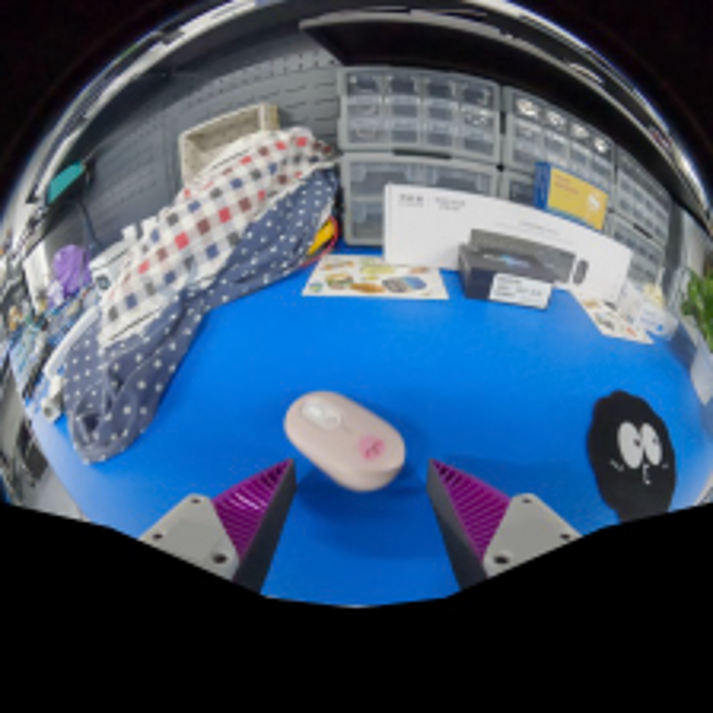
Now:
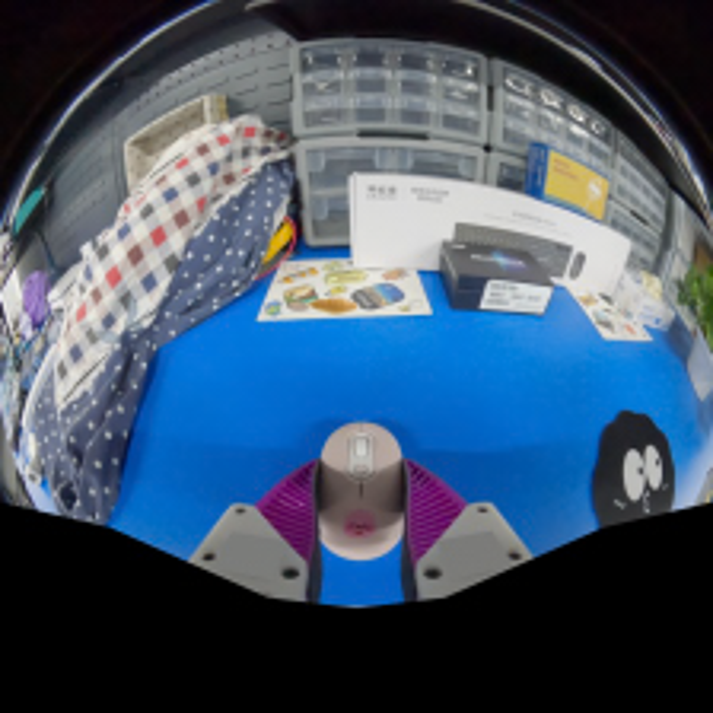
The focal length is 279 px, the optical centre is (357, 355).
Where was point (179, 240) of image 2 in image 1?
[242, 221]
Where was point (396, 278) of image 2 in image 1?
[420, 273]
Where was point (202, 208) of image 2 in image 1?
[262, 199]
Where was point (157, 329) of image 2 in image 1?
[212, 293]
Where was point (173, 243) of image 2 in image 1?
[236, 223]
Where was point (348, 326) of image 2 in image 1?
[377, 305]
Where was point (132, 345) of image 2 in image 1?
[187, 302]
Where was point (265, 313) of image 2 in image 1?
[309, 289]
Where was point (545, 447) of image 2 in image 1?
[541, 403]
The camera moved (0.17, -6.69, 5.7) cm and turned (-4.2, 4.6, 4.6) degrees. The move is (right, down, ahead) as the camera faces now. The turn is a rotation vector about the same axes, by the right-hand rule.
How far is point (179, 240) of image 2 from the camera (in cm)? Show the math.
In image 1: (242, 221)
Lens distortion: too large to triangulate
Depth ≈ 26.6 cm
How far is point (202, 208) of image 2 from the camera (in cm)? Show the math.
In image 1: (262, 199)
Lens distortion: too large to triangulate
Depth ≈ 27.9 cm
